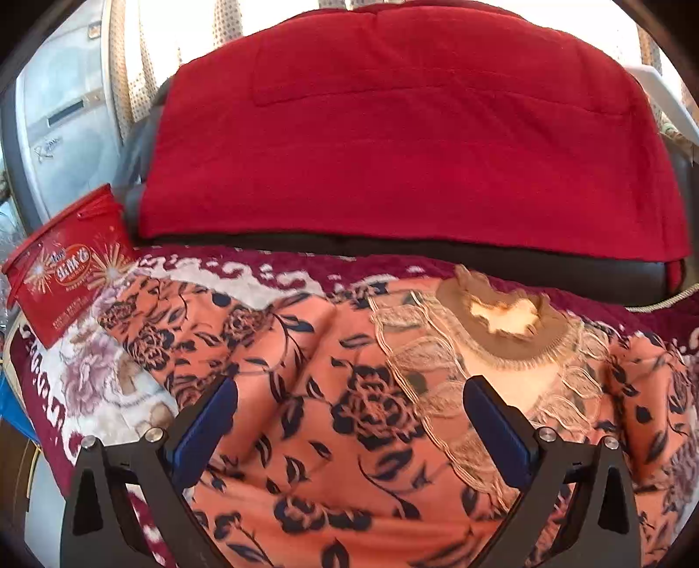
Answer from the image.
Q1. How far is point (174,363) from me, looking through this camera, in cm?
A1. 22 cm

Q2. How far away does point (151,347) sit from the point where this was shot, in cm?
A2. 23 cm

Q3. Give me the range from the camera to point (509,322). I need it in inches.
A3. 9 in

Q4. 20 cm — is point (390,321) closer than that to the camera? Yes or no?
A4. no

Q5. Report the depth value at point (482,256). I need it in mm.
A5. 296 mm

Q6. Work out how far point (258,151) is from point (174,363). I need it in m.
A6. 0.33 m

